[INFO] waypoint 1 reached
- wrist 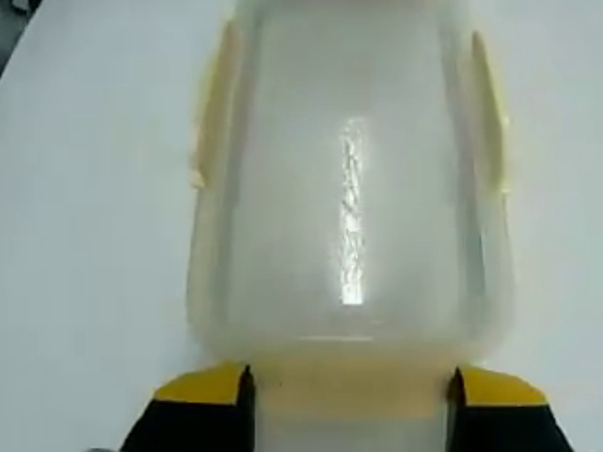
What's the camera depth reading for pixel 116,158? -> It's about 6.7 inches away.
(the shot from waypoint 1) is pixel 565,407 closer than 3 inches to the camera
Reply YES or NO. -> NO
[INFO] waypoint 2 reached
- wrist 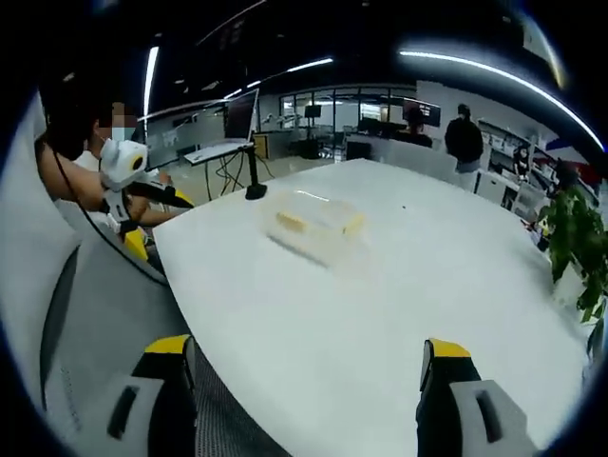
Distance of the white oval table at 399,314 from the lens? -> It's 9.8 inches away.
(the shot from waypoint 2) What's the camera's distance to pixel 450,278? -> Estimated at 11.6 inches.
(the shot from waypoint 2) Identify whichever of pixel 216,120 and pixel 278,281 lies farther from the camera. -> Probably pixel 216,120.
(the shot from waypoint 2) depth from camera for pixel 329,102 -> Pixel 329,102 sits about 170.9 inches away.
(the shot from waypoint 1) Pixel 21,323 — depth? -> Depth: 6.0 inches.
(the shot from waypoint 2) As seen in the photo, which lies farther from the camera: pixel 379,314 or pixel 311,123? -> My answer is pixel 311,123.
